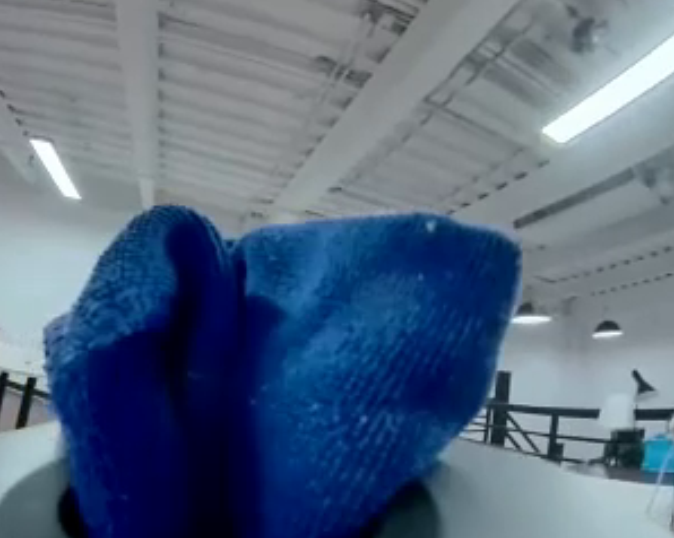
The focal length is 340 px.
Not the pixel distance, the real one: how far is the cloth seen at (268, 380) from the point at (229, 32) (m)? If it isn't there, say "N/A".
Roughly 2.20 m.
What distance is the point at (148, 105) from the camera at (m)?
Close to 1.98 m.
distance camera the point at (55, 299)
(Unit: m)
It's roughly 2.87 m from the lens.
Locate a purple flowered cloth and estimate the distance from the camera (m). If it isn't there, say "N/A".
N/A
